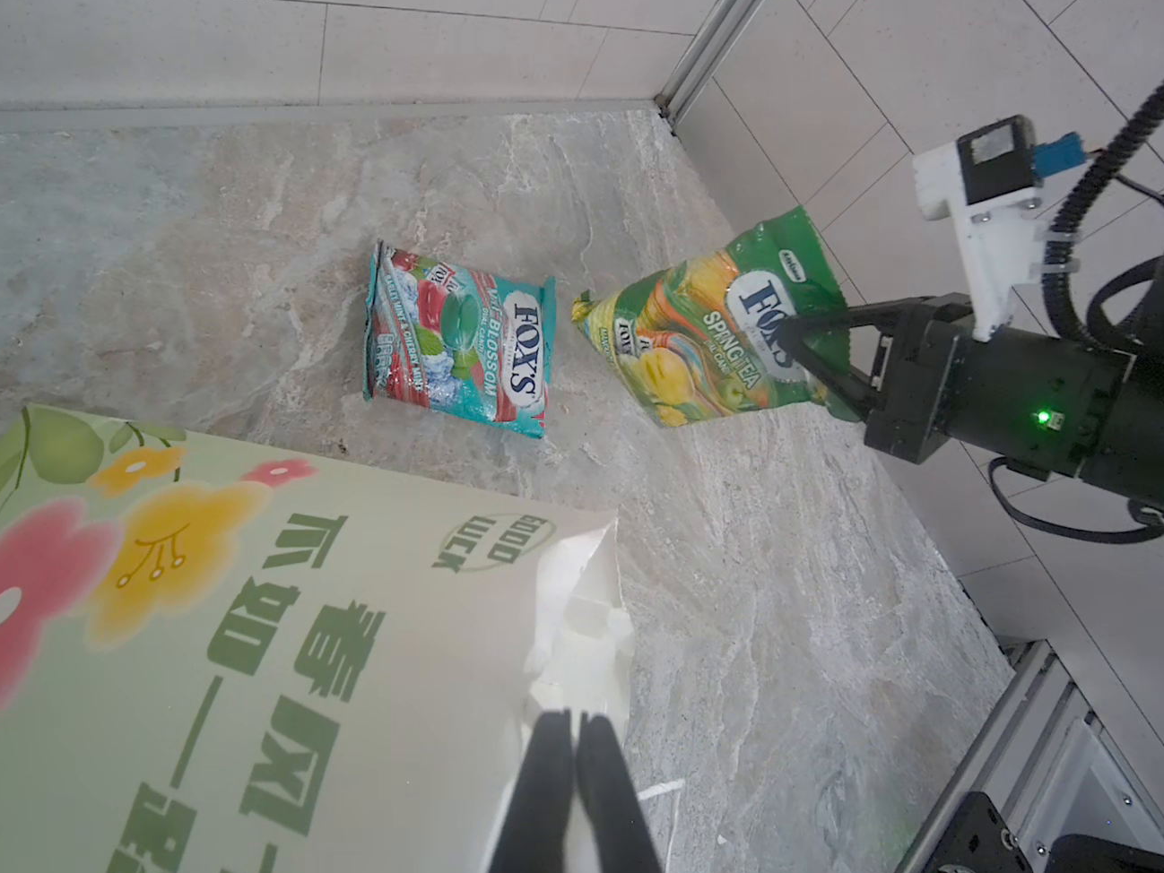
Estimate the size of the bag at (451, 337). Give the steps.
Physical size ≈ 14.7 cm
Edge pixels: (368, 320), (551, 359)
Apparent size = √((551 − 368)² + (359 − 320)²) = 187 px
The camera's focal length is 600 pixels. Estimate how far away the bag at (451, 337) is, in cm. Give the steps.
Depth = focal length × physical size ÷ apparent size = 600 × 14.7 ÷ 187 = 47.2 cm
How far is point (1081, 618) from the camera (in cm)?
62.2
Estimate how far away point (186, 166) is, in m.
0.442
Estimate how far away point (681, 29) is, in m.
0.728
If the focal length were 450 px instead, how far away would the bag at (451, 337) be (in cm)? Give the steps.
Depth = focal length × physical size ÷ apparent size = 450 × 14.7 ÷ 187 = 35.4 cm
